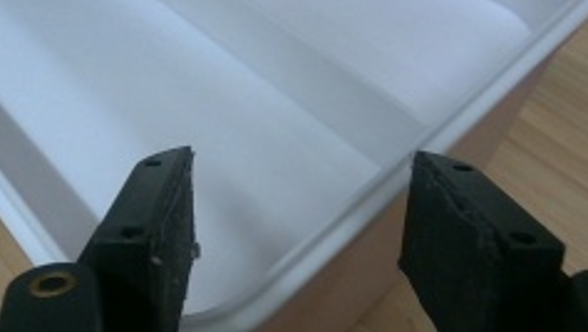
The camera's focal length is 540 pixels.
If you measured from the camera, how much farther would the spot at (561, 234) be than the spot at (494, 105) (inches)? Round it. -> 3 inches
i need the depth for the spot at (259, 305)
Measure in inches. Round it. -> 4 inches
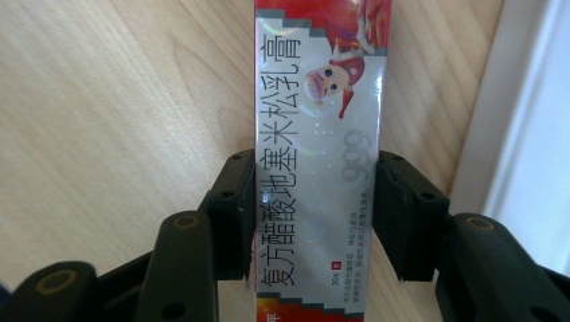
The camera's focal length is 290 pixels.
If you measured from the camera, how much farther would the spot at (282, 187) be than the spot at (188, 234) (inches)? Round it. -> 1 inch
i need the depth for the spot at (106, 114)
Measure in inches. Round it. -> 5 inches
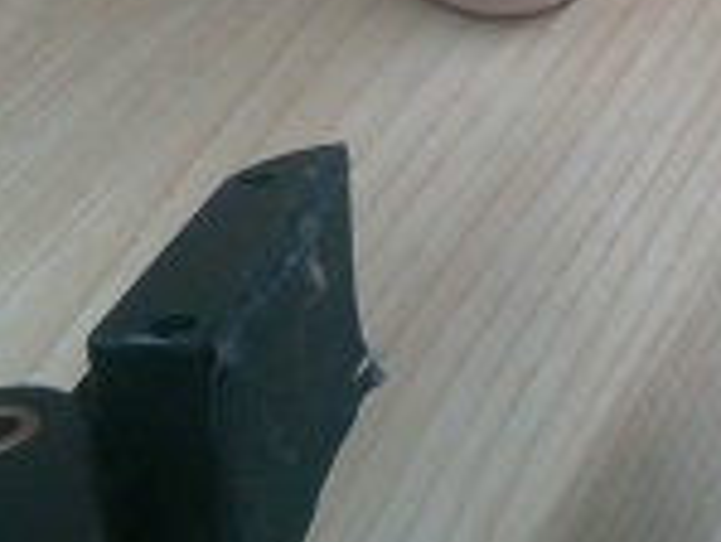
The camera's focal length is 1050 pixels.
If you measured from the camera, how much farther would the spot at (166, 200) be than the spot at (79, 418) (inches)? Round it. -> 4 inches
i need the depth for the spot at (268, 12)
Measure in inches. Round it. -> 8 inches
